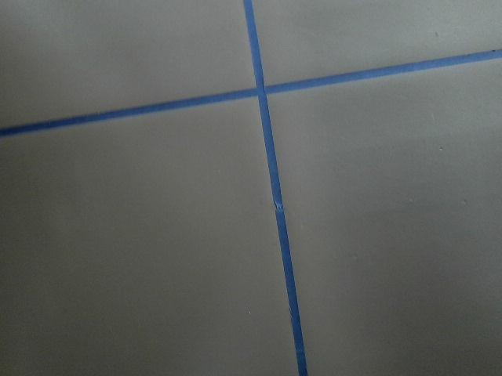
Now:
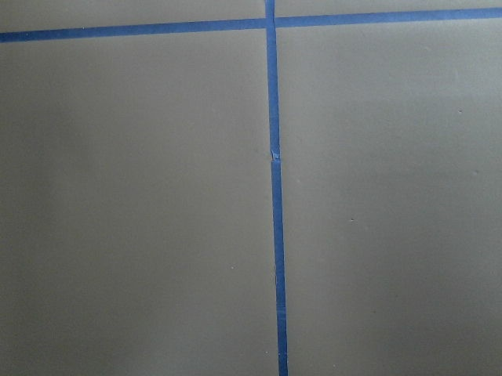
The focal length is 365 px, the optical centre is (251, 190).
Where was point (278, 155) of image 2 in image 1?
[280, 205]
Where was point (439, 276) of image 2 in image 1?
[444, 301]
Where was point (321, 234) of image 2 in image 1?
[329, 273]
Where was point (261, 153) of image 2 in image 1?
[265, 204]
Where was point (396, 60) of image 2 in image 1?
[376, 110]
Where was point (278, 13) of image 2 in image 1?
[266, 82]
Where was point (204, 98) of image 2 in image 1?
[209, 161]
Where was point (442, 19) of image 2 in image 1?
[413, 71]
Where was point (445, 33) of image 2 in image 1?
[417, 82]
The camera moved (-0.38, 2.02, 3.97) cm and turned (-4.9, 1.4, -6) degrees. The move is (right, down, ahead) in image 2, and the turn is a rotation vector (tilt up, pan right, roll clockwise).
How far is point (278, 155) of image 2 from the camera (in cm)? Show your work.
In image 1: (280, 205)
Lens distortion: small
With the camera's turn undone = (280, 205) rotated by (4.9, -1.4, 6) degrees = (271, 176)
Parallax in y = 176 - 155 = 21 px
Pixels from centre = 176 - 190 = -14 px
Depth = (focal length * move down - pixels from centre * move ahead) / parallax = (365 * 2.02 - (-14) * 3.97) / 21 = (737.3 - (-55.58)) / 21 = 792.88 / 21 = 37.8 cm
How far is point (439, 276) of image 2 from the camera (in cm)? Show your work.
In image 1: (444, 301)
Lens distortion: small
With the camera's turn undone = (444, 301) rotated by (4.9, -1.4, 6) degrees = (418, 285)
Parallax in x = 418 - 439 = -21 px
Pixels from centre = 418 - 251 = 167 px
Depth = (focal length * move right - pixels from centre * move ahead) / parallax = (365 * (-0.38) - 167 * 3.97) / (-21) = (-138.7 - 662.99) / (-21) = -801.69 / (-21) = 38.2 cm
